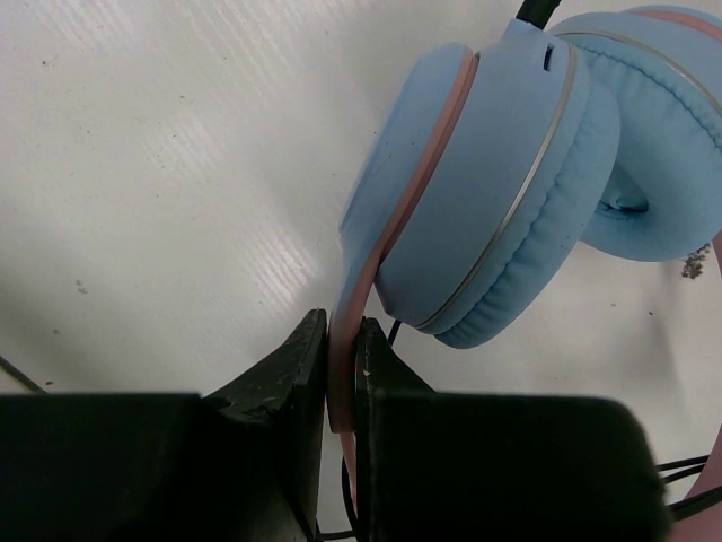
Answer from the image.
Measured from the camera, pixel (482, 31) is 0.18 meters away.
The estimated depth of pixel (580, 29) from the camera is 0.12 meters.
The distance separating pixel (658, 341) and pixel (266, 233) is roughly 0.24 meters.
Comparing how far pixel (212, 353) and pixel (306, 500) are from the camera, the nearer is pixel (306, 500).
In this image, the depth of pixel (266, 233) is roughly 0.23 meters.
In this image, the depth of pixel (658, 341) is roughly 0.26 meters.
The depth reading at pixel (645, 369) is 0.27 meters.
